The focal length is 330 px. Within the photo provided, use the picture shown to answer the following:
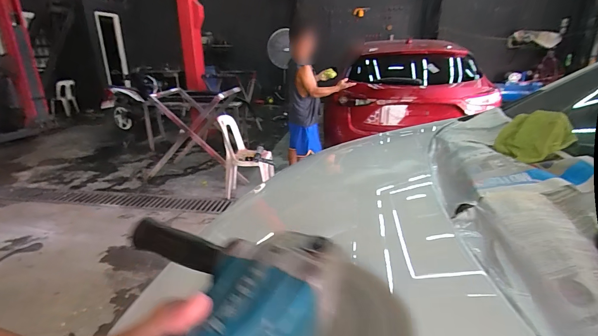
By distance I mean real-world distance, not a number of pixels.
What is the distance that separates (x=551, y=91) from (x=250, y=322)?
1.37 meters

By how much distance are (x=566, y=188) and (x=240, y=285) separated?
0.51 metres

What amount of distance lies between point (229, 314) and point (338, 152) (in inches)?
46.75

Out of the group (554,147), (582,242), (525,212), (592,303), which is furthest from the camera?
(554,147)

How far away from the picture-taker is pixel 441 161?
786 millimetres

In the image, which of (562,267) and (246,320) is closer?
(246,320)

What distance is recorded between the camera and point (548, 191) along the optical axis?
0.49 m

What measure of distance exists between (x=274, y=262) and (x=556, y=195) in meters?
0.48

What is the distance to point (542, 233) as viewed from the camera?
0.40 meters

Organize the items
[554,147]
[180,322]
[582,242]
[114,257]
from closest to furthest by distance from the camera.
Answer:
[180,322]
[582,242]
[554,147]
[114,257]

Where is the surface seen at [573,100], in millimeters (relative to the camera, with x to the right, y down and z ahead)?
(940, -231, 1120)

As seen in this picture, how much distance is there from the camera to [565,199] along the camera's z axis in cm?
48.7

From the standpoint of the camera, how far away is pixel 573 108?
3.641 feet

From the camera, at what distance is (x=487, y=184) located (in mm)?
539

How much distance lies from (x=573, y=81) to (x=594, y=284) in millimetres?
1132

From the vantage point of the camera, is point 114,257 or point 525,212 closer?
point 525,212

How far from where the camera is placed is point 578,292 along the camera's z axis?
1.052 feet

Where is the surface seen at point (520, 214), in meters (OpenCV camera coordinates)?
(0.301, 0.063, 0.445)

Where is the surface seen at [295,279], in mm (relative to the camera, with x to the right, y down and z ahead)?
(-3, 81, 237)

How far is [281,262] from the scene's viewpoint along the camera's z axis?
24.7 cm

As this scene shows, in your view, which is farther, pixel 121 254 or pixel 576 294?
pixel 121 254

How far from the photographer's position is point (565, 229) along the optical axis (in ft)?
1.33

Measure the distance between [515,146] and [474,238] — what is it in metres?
0.29
